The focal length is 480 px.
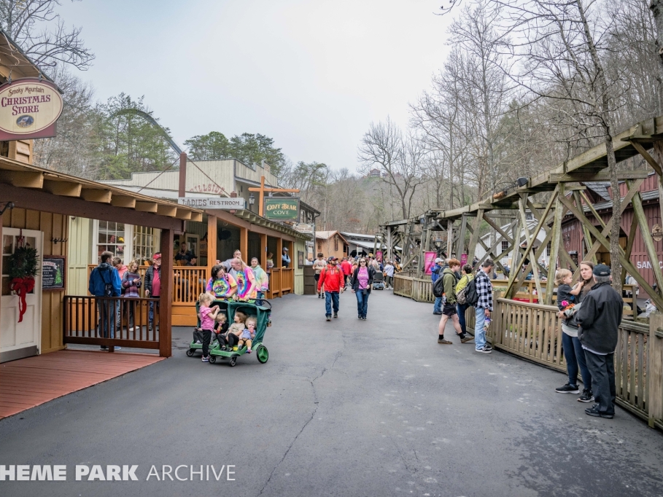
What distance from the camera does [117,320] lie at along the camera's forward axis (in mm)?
9698

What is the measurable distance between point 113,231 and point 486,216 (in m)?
10.9

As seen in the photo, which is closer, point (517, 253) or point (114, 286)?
point (114, 286)

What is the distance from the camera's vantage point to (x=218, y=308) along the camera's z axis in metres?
8.15

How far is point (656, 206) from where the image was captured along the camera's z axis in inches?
622

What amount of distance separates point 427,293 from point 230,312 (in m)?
12.7

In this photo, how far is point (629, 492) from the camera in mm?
3587

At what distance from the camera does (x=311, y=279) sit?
24.6m

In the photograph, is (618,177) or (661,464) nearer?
(661,464)

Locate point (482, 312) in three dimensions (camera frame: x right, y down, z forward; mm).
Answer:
(2926, 1238, 9272)

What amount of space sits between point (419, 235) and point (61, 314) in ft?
72.5

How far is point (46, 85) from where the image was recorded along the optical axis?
677 cm

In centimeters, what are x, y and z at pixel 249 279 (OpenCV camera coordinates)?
(-145, 55, 845)

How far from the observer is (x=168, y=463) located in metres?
4.00

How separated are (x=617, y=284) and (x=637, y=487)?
5.36 m

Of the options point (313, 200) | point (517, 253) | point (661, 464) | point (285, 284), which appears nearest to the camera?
point (661, 464)

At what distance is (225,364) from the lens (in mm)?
7881

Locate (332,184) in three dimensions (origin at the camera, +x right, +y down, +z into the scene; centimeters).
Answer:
(18, -833, 6219)

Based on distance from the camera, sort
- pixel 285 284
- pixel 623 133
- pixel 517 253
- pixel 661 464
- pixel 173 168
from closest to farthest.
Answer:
pixel 661 464
pixel 623 133
pixel 517 253
pixel 285 284
pixel 173 168

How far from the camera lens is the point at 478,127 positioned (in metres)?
26.8

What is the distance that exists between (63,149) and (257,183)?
37.1ft

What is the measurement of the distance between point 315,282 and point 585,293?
18.6 meters

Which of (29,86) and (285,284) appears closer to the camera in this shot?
(29,86)
